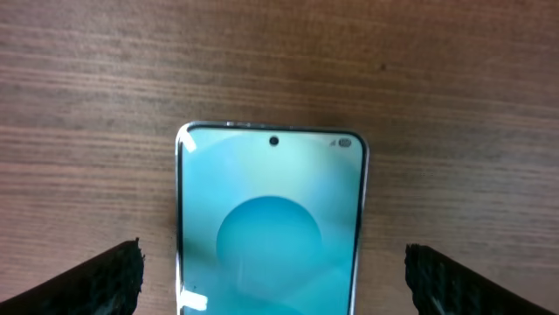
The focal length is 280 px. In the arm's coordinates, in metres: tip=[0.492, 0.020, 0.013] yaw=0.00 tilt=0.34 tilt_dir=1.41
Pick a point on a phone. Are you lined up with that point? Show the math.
Phone: pixel (271, 178)
Where the gripper would land: (274, 237)
Offset right in the picture ≈ -0.002 m
Offset up in the picture ≈ 0.024 m
Picture right, in the arm's axes = (cos(yaw), sin(yaw)) = (cos(0.00), sin(0.00)) = (1.000, 0.000)
Picture up, in the arm's axes = (-sin(yaw), cos(yaw)) = (0.000, 1.000)
Move = offset right × picture right + offset up × picture up = -0.002 × (1.000, 0.000) + 0.024 × (0.000, 1.000) = (-0.002, 0.024) m
Goal = tip + move = (0.492, 0.020) + (-0.002, 0.024) = (0.490, 0.044) m
Length of the move = √((-0.002)² + 0.024²) = 0.024 m
Lined up (within 0.02 m)? 0.024 ≥ 0.02, so no
